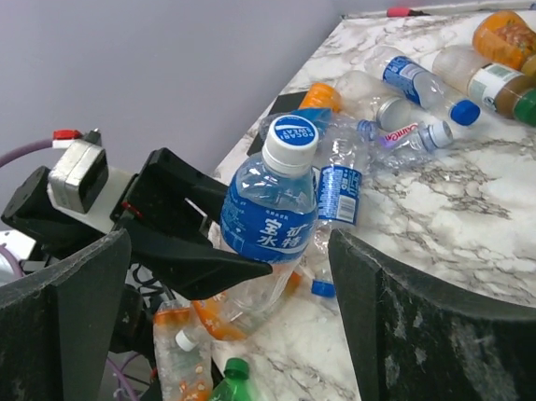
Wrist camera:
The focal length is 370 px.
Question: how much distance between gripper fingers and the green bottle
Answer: approx. 381 millimeters

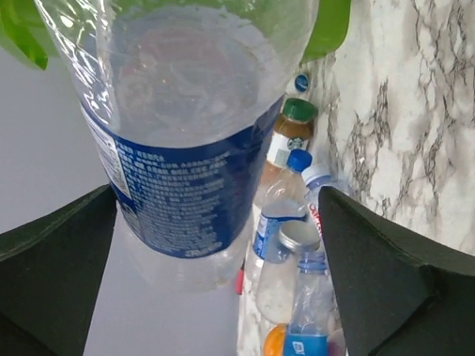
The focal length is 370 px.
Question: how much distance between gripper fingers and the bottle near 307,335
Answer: approx. 296 millimeters

